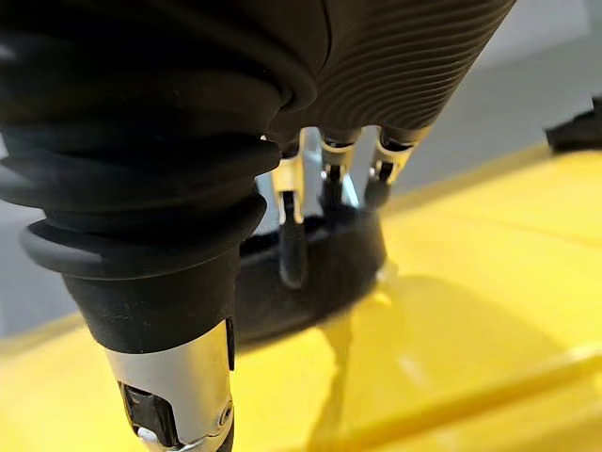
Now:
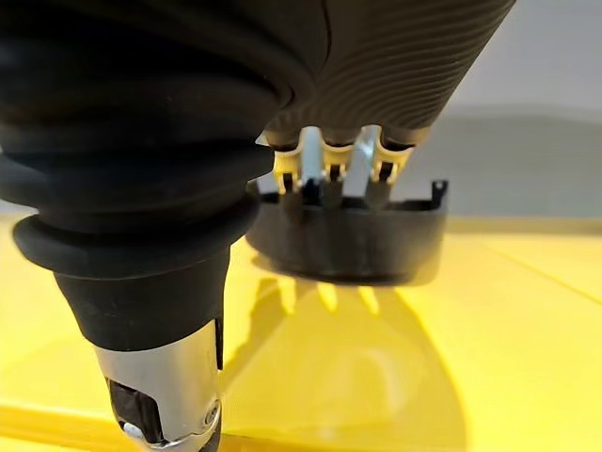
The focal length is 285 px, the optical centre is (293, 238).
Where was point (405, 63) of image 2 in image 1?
on the gripper
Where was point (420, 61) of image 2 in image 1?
on the gripper
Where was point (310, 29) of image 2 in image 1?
on the gripper
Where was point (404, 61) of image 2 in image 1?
on the gripper
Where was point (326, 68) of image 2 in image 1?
on the gripper
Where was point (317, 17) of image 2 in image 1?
on the gripper
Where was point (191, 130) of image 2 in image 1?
on the gripper
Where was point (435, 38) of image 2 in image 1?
on the gripper
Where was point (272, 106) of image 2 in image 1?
on the gripper
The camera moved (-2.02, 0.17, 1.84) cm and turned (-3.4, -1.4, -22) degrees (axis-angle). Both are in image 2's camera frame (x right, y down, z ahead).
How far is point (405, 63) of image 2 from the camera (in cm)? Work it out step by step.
Match in image 1: it moves with the camera, so can't triangulate
Depth ≈ 6.5 cm
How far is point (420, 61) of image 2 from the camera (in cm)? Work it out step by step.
Match in image 1: it moves with the camera, so can't triangulate
Depth ≈ 6.5 cm
